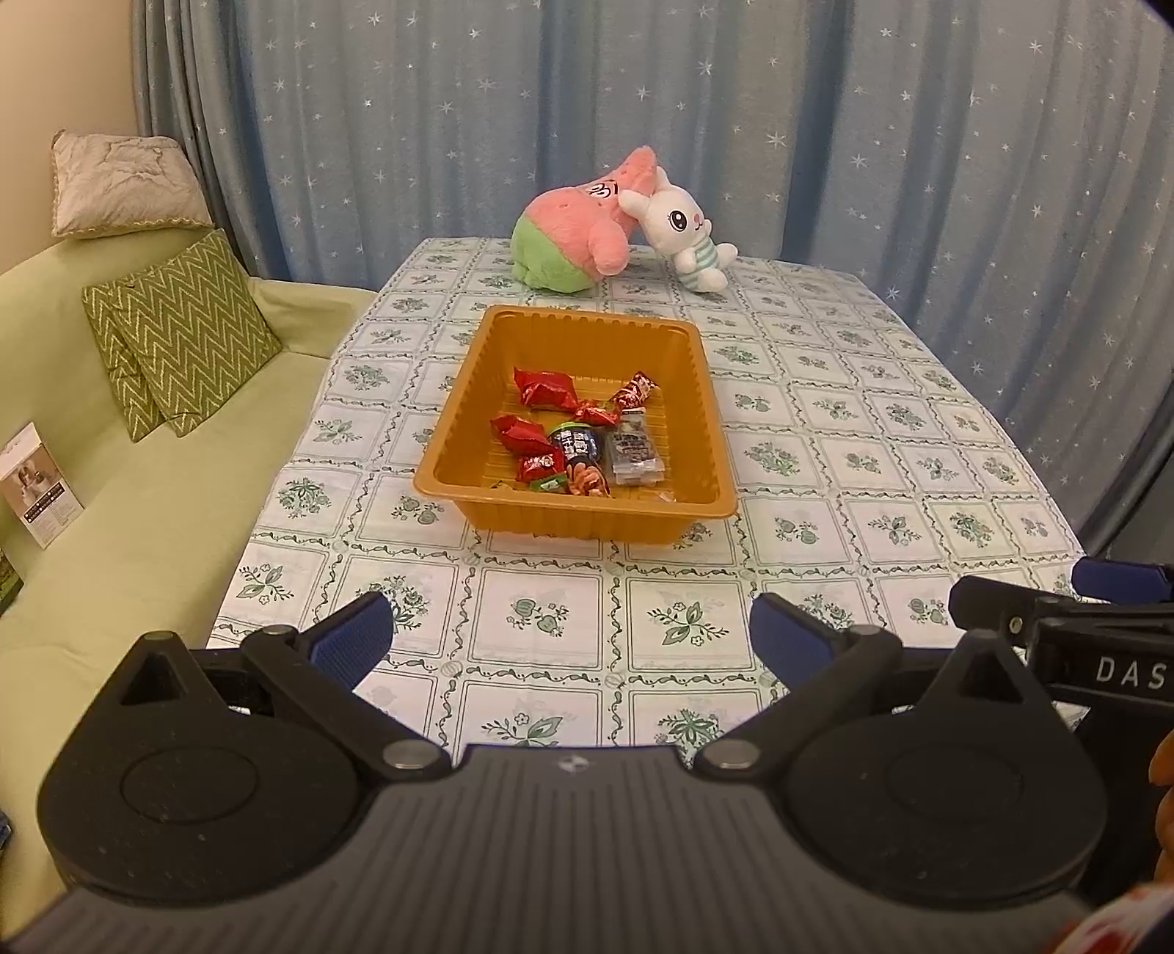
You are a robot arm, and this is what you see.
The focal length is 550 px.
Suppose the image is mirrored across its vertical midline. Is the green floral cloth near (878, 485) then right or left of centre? left
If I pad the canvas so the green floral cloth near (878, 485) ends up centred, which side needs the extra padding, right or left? right
